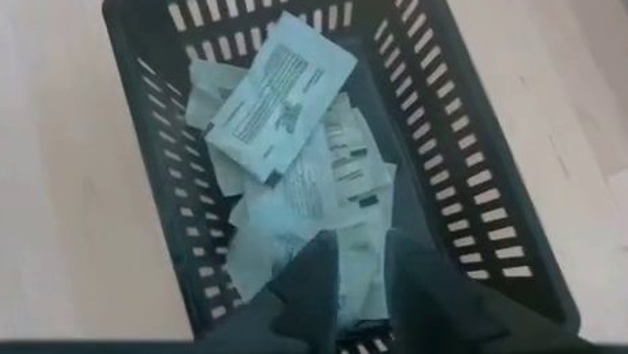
Between the spot at (x=514, y=179) and the spot at (x=244, y=288), the nearer to the camera turns out to be the spot at (x=514, y=179).
Between the spot at (x=547, y=246) and the spot at (x=203, y=4), the one that comes first in depth is the spot at (x=547, y=246).
From where the picture was taken, the spot at (x=33, y=302) is about 17.9 centimetres away.
The distance between the camera and the spot at (x=100, y=155) comes out to 19.4 centimetres.
The estimated depth of the spot at (x=468, y=157) from the camera is 16.1 centimetres.
Straight-line distance, the spot at (x=33, y=302) to the spot at (x=244, y=288): 8.9 centimetres.
